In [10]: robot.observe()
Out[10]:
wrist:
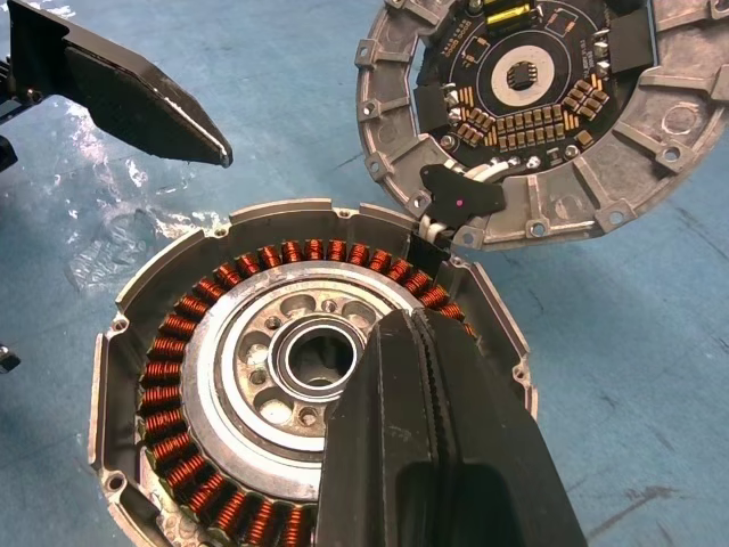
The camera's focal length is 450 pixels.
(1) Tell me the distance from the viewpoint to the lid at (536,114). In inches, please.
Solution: Close to 4.6 inches.
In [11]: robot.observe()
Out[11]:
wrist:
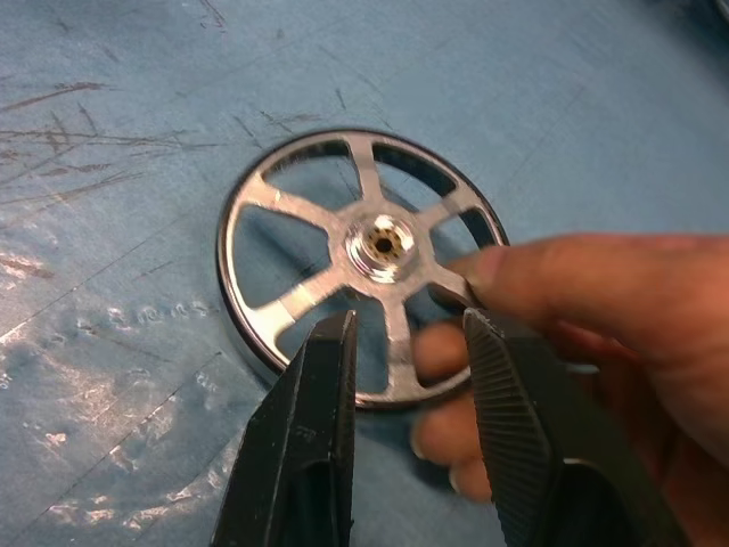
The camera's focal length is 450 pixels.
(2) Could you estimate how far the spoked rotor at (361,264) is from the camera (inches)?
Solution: I'd say 4.7 inches.
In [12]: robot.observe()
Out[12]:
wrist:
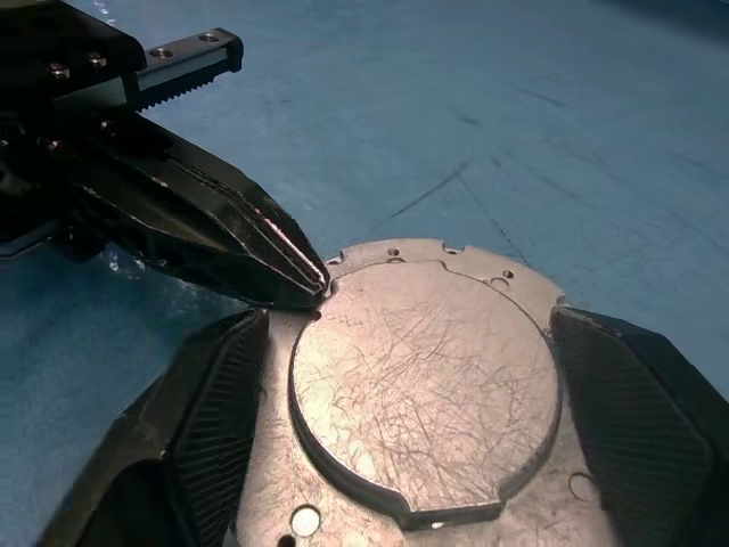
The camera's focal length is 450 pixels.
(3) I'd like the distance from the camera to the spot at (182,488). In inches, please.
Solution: Roughly 2.4 inches.
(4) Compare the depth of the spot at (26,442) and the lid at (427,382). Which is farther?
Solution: Farther: the spot at (26,442)
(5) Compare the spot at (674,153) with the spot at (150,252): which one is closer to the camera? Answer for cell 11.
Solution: The spot at (150,252) is nearer the lens.
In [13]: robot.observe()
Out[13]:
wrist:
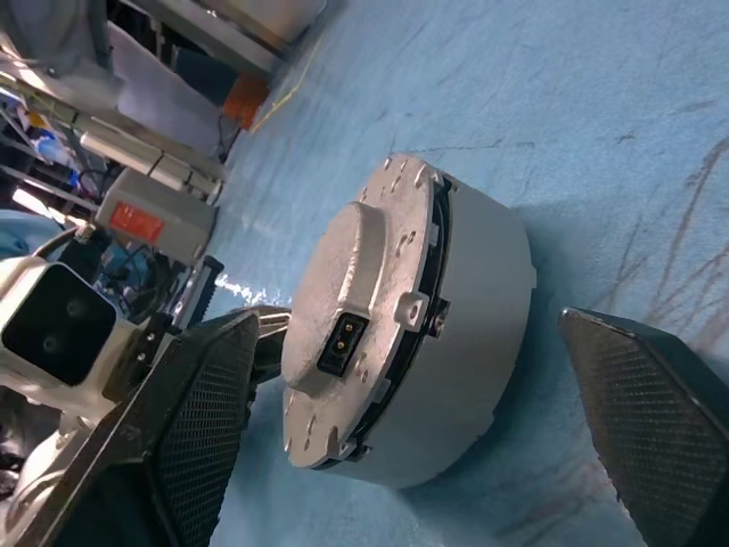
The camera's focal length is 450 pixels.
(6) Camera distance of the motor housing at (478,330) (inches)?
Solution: I'd estimate 4.0 inches.
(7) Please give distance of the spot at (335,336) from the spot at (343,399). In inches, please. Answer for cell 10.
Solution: My estimate is 1.8 inches.
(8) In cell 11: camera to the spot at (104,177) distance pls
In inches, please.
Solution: 5.3 inches from the camera.
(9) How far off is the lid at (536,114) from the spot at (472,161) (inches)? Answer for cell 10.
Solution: Best guess: 0.8 inches.
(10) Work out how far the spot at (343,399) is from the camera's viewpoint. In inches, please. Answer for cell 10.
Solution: Around 2.9 inches.
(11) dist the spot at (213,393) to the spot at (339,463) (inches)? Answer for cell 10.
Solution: That's roughly 2.1 inches.
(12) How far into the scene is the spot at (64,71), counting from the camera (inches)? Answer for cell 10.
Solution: 5.2 inches from the camera.
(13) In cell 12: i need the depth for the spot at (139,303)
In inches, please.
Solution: The camera is 6.1 inches from the spot at (139,303).
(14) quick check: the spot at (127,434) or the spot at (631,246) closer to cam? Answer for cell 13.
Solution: The spot at (127,434) is closer.
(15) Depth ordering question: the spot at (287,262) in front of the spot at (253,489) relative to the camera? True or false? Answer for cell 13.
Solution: false
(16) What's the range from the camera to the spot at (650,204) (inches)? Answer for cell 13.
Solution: Looks like 4.3 inches.
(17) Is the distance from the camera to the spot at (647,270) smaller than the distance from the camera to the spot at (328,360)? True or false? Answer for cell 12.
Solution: false
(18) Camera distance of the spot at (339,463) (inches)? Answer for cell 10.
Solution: 2.4 inches from the camera.
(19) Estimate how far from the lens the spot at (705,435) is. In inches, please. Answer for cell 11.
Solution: 3.3 inches from the camera.
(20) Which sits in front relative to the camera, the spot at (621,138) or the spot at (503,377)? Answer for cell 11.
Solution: The nearer one is the spot at (503,377).
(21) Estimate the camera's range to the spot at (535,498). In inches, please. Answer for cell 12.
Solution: Roughly 3.1 inches from the viewpoint.
